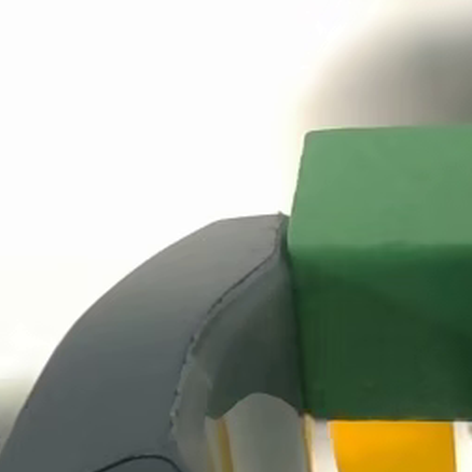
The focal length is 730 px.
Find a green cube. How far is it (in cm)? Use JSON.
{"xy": [418, 232], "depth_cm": 10.6}
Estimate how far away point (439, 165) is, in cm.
12.0
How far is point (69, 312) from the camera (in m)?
0.323
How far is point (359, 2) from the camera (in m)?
0.232
